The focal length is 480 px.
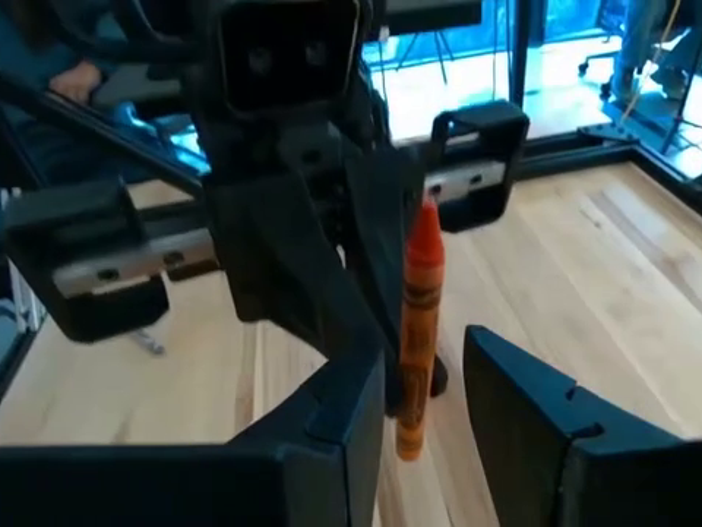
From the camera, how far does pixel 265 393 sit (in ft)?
1.332

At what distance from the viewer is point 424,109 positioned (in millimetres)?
2871

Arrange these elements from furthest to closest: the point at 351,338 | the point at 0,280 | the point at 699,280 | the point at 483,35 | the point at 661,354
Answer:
the point at 483,35
the point at 0,280
the point at 699,280
the point at 661,354
the point at 351,338

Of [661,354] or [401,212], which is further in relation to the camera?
[661,354]

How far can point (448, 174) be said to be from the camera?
0.620 ft

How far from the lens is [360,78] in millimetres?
176

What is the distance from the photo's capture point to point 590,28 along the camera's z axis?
123.60 inches

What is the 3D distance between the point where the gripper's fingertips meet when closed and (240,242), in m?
0.074

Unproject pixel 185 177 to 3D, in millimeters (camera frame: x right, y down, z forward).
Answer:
(-186, -97, 549)

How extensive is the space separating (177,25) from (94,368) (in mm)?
370

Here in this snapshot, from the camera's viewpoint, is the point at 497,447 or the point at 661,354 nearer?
the point at 497,447

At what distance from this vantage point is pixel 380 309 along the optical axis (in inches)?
5.44

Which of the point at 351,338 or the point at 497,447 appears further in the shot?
the point at 351,338

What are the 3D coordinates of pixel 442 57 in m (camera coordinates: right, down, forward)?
(0.650, -1.449, 3.301)

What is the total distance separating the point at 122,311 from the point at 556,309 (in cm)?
37.1

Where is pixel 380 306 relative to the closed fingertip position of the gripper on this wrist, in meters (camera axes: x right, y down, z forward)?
(-0.010, -0.006, 0.030)

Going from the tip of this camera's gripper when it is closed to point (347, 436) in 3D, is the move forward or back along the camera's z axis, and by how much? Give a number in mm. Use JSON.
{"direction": "back", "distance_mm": 49}

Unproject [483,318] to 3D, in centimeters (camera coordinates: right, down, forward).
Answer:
(12.4, 5.1, 43.3)

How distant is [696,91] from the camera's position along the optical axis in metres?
2.650

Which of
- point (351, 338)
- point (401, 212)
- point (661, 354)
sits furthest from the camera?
point (661, 354)

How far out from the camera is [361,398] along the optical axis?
7.0 centimetres

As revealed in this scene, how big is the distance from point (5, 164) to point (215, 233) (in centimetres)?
48.4

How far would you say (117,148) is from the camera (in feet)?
1.693

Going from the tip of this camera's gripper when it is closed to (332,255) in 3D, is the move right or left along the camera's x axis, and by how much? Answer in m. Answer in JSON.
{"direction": "left", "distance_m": 0.024}

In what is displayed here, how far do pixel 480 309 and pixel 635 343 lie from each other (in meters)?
0.134

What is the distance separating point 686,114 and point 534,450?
3103 mm

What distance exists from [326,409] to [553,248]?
0.483 metres
